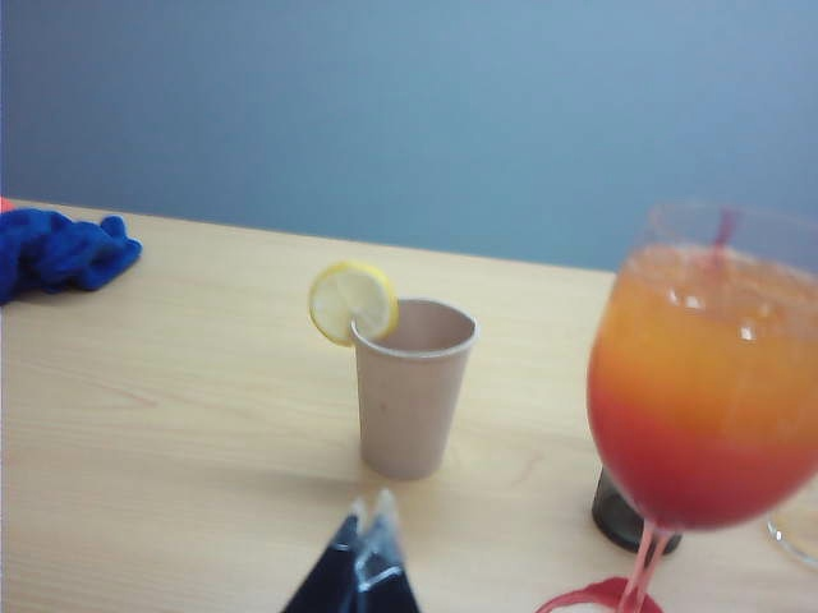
Is 40 cm more than the distance from the fingertips to the single paper cup located at x=409, y=390? (Y/N)
Y.

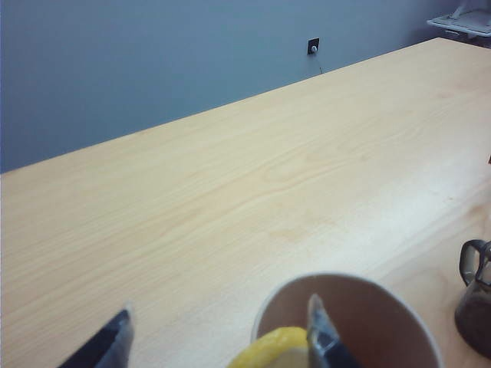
Is 5 cm more than the distance from the fingertips to the slice located at x=269, y=351? (Y/N)
Y.

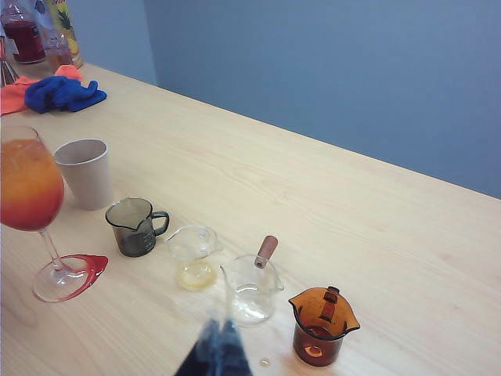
Is 70 cm more than the distance from the fingertips to the smoky grey handled cup? (Y/N)
Y.

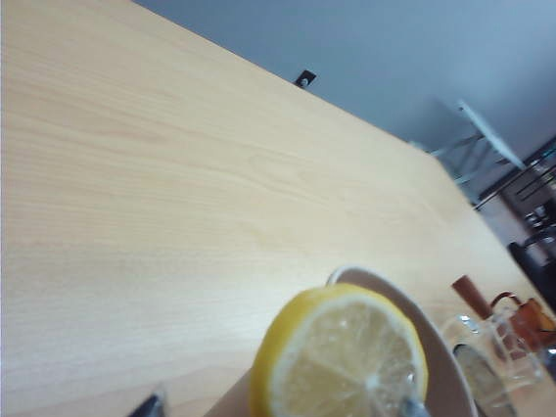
Is 1 cm more than the distance from the fingertips to the lemon slice located at x=338, y=383? (Y/N)
N.

